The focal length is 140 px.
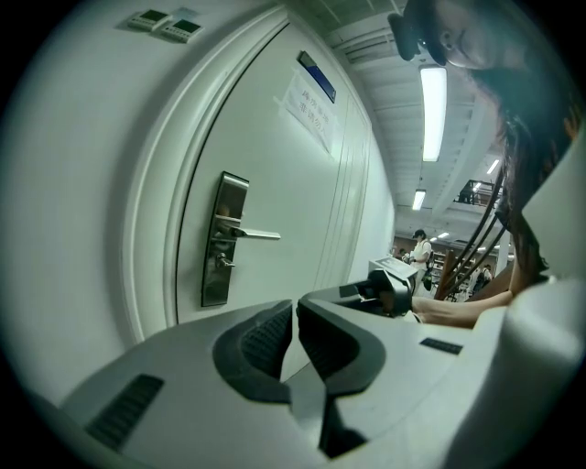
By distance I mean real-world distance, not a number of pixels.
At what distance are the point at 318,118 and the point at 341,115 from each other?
25.5 centimetres

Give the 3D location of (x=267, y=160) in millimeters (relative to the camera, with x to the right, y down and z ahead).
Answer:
(-72, -204, 354)

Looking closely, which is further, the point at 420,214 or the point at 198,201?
the point at 420,214

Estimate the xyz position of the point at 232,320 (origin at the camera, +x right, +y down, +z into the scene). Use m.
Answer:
(-0.037, 0.051, 0.070)

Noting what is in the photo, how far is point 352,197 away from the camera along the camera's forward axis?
0.810 metres

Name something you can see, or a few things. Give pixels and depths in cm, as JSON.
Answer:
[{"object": "stub", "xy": [222, 264], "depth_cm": 30.5}, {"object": "handle", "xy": [255, 234], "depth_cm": 29.7}]

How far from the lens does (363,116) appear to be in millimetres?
822

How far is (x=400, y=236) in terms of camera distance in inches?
144.61

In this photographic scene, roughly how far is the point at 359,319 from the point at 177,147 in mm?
355

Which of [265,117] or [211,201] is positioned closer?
[211,201]

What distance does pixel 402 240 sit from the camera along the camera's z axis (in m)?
3.623

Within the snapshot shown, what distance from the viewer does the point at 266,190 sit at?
0.372 metres

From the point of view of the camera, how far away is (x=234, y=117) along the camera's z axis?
0.853 feet

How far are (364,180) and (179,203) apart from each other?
106.6 centimetres

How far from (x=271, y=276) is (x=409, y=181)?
322.9cm

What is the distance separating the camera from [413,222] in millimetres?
3176

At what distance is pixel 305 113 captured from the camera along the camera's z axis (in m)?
0.413
